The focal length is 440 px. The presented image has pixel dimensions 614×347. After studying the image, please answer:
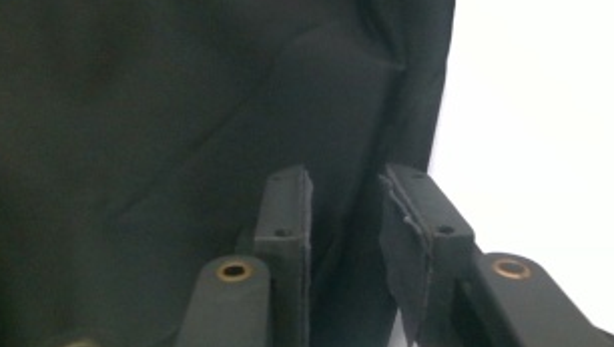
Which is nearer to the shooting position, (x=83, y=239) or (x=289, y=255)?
(x=289, y=255)

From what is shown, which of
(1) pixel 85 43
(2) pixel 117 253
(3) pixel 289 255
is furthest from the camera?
(1) pixel 85 43

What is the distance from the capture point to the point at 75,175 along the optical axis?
151 millimetres

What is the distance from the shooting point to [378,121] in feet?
0.51

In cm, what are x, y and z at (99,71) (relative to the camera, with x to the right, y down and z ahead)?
(-7.9, -3.9, 16.5)

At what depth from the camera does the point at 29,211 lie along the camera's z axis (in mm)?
145

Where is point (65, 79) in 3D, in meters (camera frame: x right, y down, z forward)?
(-0.092, -0.036, 0.164)

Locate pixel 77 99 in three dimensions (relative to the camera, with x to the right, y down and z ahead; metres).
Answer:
(-0.086, -0.028, 0.162)

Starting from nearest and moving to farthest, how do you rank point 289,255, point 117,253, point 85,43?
point 289,255 < point 117,253 < point 85,43

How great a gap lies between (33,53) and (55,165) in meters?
0.05

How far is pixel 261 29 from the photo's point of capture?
0.17 meters

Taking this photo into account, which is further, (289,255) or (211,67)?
(211,67)

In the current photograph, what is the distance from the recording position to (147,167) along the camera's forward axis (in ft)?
0.50

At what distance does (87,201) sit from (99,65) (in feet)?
0.18

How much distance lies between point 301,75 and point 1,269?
0.389 feet

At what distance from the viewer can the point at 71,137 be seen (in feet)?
0.52

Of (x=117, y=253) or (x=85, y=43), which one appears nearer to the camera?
(x=117, y=253)

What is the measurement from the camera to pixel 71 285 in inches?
5.19

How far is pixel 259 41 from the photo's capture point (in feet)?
0.55

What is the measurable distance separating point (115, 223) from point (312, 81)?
3.31 inches

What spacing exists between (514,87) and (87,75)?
160 mm

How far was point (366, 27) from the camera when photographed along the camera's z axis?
6.73 inches

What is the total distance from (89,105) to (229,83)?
0.05 metres
